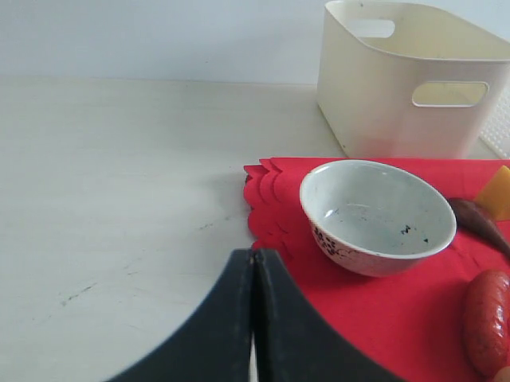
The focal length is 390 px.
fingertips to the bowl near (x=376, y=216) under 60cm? Yep
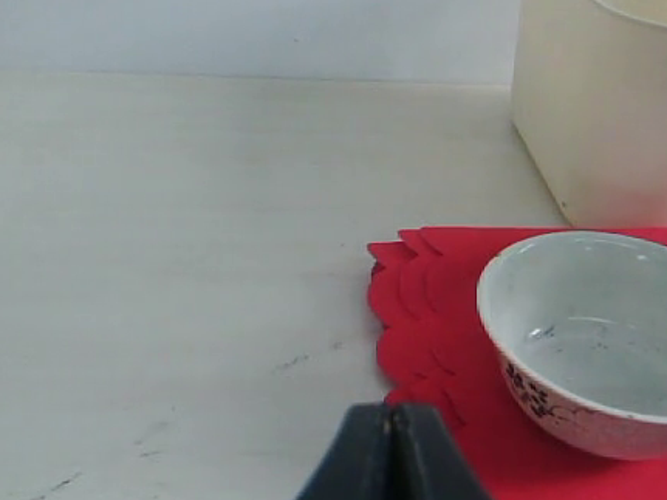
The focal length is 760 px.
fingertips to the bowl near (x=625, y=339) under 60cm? Yep
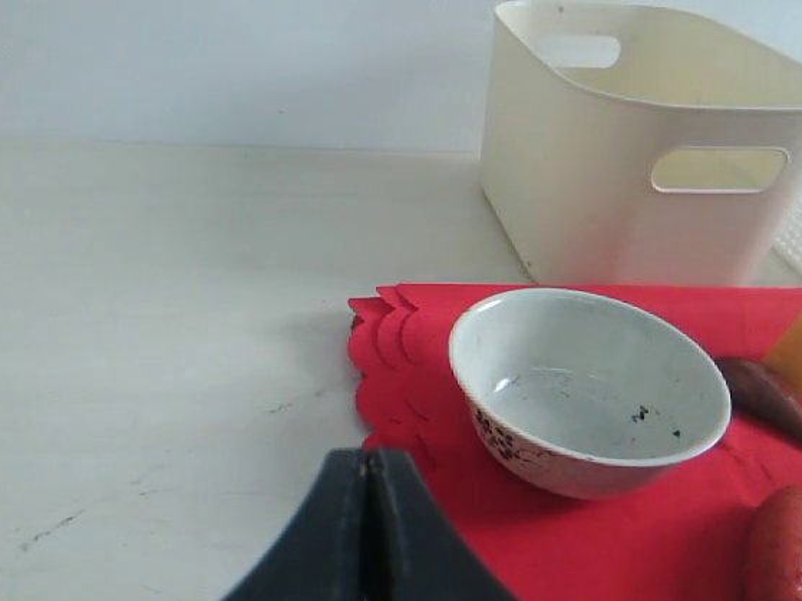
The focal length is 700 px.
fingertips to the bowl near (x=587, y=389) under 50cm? Yep
